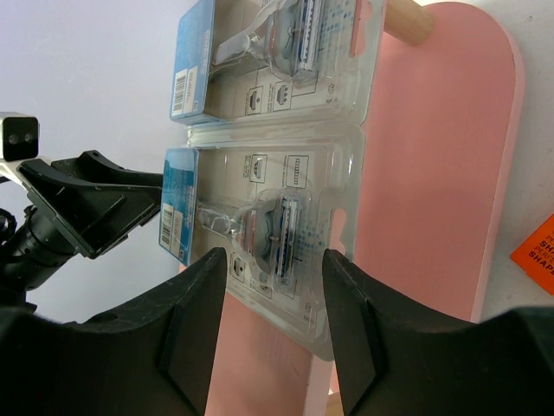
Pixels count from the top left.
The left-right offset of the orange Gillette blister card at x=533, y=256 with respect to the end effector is 17.7 cm to the right.
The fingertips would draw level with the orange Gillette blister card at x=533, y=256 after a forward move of 3.9 cm.
